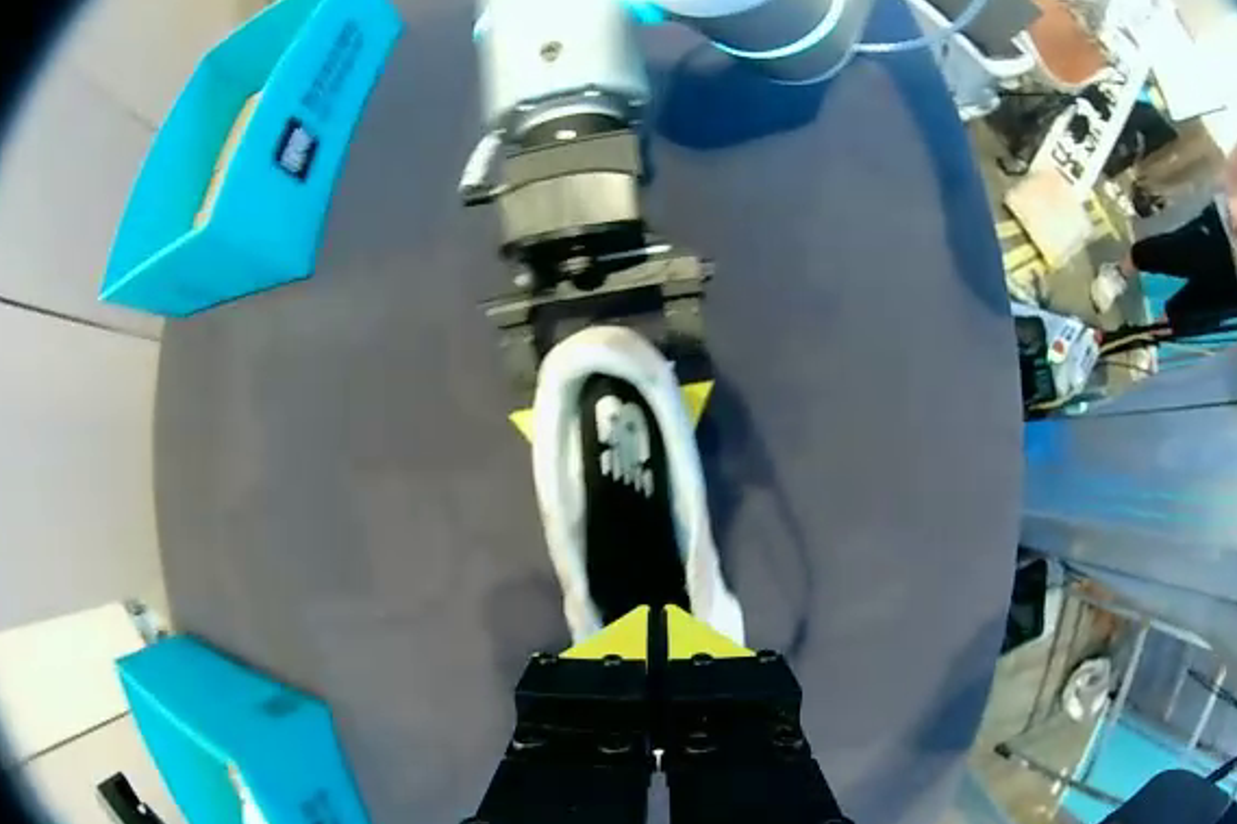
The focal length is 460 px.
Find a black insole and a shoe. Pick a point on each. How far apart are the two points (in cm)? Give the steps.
Black insole: at (631, 509), depth ≈ 27.3 cm
Shoe: at (616, 464), depth ≈ 27.5 cm
Offset in the image plane ≈ 2.9 cm
Depth offset = 27.5 - 27.3 = 0.2 cm
Straight-line distance = √(offset in the image plane² + depth offset²) = √(2.9² + 0.2²) = 2.9 cm
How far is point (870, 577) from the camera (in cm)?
31.1
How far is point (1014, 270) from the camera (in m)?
1.095
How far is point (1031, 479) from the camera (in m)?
0.563
